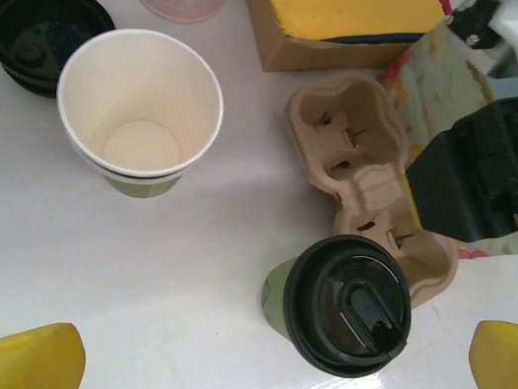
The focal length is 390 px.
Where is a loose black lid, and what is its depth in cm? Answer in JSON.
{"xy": [37, 32], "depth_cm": 30.7}
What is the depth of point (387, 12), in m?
0.39
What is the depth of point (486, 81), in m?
0.30
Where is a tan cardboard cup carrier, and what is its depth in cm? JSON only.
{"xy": [367, 184], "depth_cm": 33.5}
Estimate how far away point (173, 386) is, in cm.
30.4
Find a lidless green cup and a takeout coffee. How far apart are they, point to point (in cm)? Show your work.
Lidless green cup: pixel (141, 110), depth ~ 30.1 cm
Takeout coffee: pixel (348, 304), depth ~ 23.5 cm
Gap in the image plane ~ 19.9 cm
Depth gap = 30.1 - 23.5 = 6.6 cm
Distance = sqrt(gap in the image plane**2 + depth gap**2) = sqrt(19.9**2 + 6.6**2) = 21.0 cm
